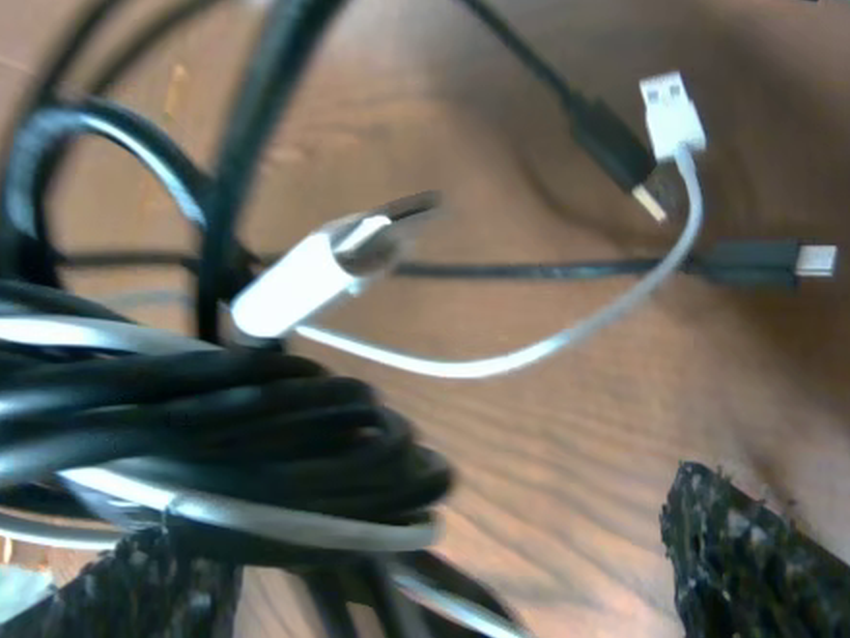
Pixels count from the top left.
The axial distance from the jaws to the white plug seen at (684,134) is 12 centimetres.
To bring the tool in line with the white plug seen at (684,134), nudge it right.
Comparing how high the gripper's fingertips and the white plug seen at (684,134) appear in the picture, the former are lower.
